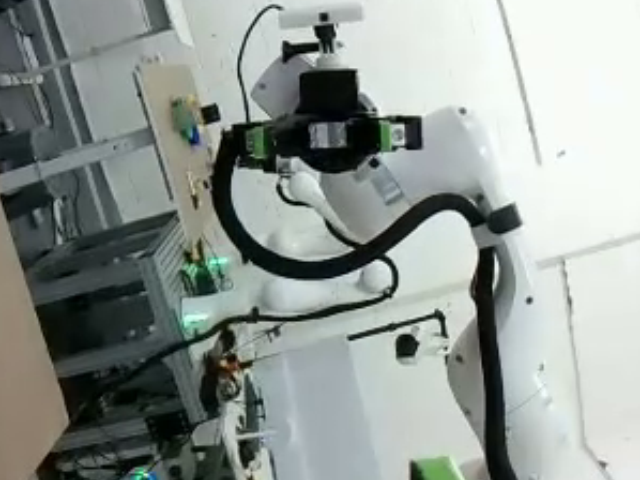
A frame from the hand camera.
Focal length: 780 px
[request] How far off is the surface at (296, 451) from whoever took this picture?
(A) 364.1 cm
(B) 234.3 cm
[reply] (B) 234.3 cm
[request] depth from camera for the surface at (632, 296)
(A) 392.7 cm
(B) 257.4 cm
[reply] (A) 392.7 cm
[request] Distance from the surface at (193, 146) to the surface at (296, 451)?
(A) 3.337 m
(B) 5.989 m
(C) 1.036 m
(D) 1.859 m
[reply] (C) 1.036 m
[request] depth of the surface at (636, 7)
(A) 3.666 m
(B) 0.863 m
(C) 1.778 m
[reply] (A) 3.666 m
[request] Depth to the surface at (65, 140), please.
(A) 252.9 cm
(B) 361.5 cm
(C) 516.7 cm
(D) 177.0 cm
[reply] (B) 361.5 cm
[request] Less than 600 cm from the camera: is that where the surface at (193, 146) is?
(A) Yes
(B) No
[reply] (A) Yes
